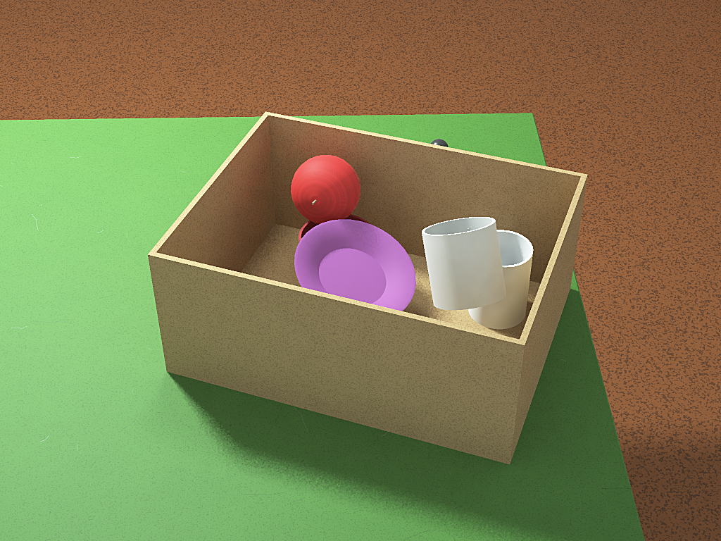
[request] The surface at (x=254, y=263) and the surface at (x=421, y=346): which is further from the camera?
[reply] surface at (x=254, y=263)
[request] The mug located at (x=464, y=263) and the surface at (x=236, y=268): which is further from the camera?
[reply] surface at (x=236, y=268)
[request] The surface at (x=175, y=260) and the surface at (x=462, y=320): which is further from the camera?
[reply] surface at (x=462, y=320)
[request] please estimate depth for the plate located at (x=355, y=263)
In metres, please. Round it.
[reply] 1.3
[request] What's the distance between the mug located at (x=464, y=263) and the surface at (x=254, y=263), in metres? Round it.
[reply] 0.3
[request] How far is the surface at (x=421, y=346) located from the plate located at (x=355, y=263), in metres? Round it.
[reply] 0.2
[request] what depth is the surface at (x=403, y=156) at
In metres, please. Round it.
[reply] 1.3
